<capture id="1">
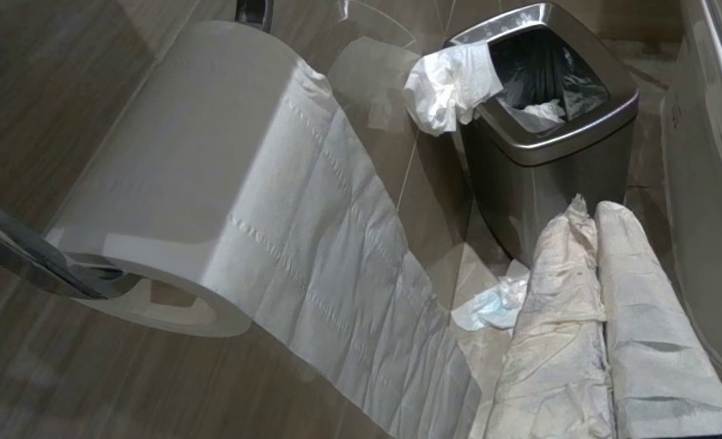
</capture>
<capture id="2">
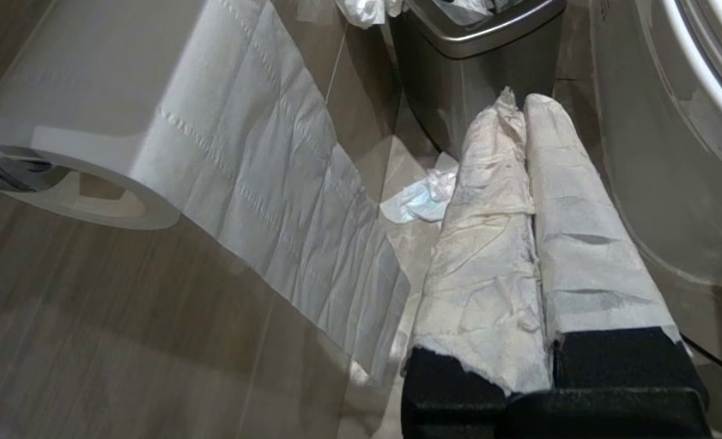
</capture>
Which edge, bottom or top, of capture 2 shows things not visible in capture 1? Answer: Bottom.
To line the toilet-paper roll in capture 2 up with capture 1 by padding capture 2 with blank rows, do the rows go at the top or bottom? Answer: Top.
